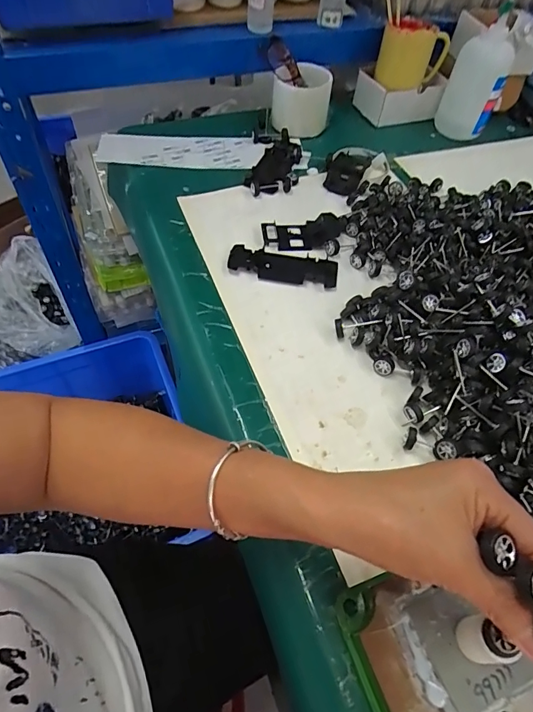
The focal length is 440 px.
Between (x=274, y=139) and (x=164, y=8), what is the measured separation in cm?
22.9

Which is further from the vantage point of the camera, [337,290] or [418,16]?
[418,16]

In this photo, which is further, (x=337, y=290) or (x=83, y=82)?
(x=83, y=82)

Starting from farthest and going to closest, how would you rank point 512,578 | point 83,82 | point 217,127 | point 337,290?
point 217,127 > point 83,82 > point 337,290 > point 512,578

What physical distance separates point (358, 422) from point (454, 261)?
22.8cm

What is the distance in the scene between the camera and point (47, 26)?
1.940ft

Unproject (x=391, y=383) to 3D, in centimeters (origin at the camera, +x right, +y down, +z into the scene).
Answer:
(12.3, 2.7, 43.0)

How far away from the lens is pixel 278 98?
2.160 ft

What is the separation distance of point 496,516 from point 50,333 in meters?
1.041

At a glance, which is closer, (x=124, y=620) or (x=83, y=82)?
(x=124, y=620)

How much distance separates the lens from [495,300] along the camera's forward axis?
431 mm

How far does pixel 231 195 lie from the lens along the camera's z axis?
1.926 ft

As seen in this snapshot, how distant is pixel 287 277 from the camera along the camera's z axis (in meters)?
0.503

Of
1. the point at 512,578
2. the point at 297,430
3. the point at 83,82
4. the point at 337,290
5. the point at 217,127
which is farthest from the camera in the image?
the point at 217,127

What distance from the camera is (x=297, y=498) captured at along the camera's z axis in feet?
0.793

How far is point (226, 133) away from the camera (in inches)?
26.34

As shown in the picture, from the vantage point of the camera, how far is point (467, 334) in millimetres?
408

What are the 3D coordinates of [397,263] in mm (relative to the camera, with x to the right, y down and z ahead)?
(155, -109, 520)

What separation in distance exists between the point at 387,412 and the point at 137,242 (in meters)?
0.626

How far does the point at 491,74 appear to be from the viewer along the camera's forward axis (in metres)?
0.641

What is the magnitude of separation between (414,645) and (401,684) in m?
0.023

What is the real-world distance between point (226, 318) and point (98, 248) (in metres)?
0.501

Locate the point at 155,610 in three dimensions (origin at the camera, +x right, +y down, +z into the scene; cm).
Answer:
(-12.4, 28.6, 49.0)
